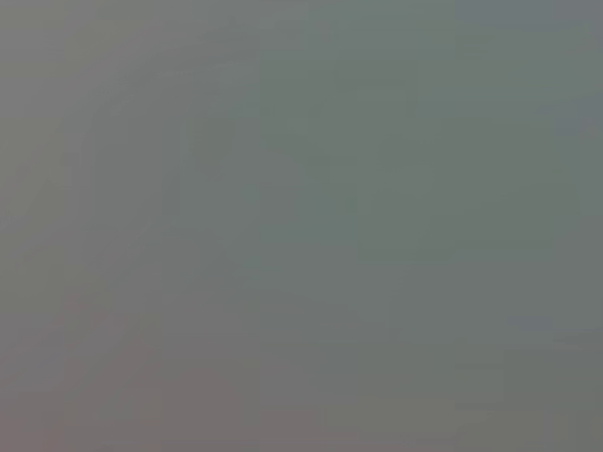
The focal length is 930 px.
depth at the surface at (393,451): 33.3 cm
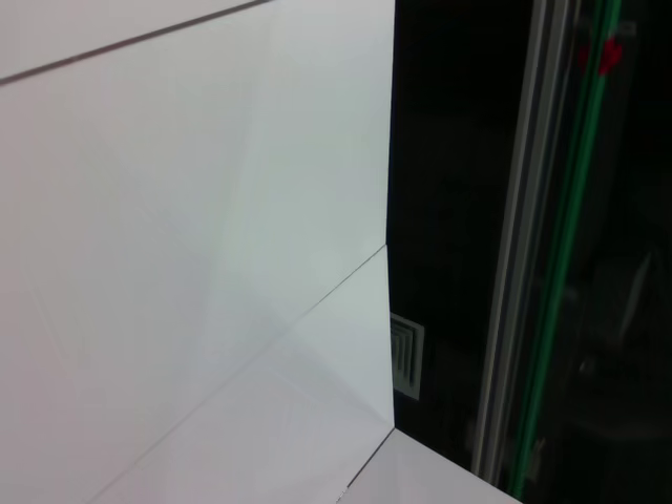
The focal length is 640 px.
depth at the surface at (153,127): 51.4 cm
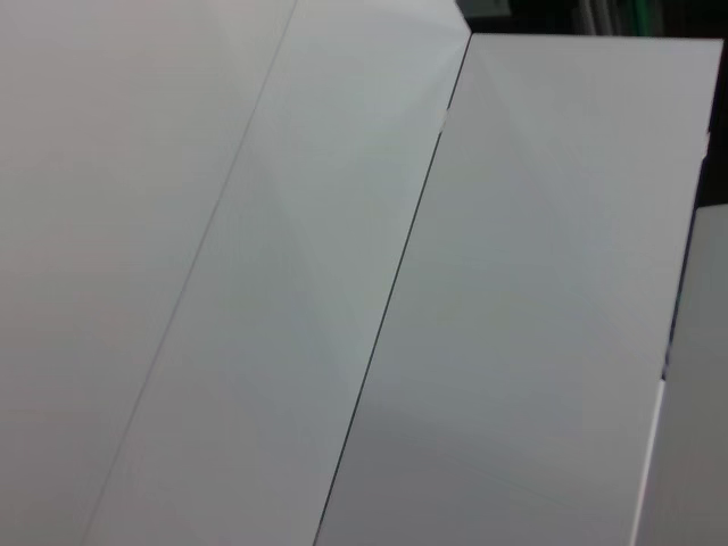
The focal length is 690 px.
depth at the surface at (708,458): 135.8 cm
